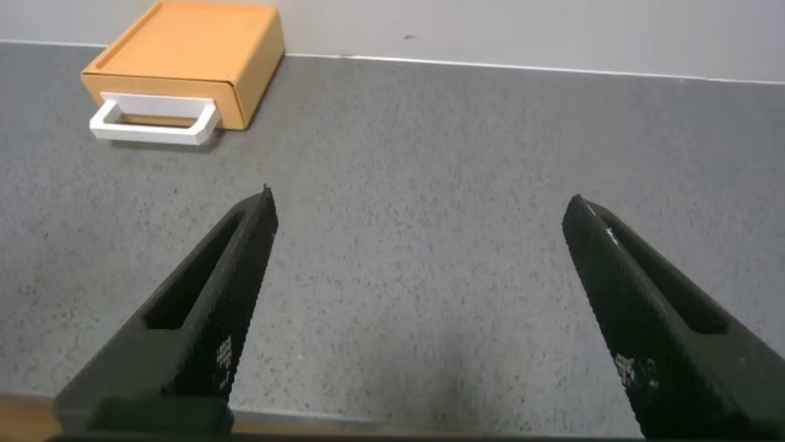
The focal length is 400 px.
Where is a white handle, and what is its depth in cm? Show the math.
Pixel: (120, 103)
Edges: (95, 115), (216, 122)
Size in pixels = sqrt((216 - 95)^2 + (122 - 115)^2) = 121 px
Real size: about 15.3 cm
Distance from the camera = focal length * real size / size in pixels = 400 * 15.3 / 121 = 50.6 cm
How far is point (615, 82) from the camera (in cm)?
63.1
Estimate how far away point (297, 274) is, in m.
0.401
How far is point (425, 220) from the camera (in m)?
0.447
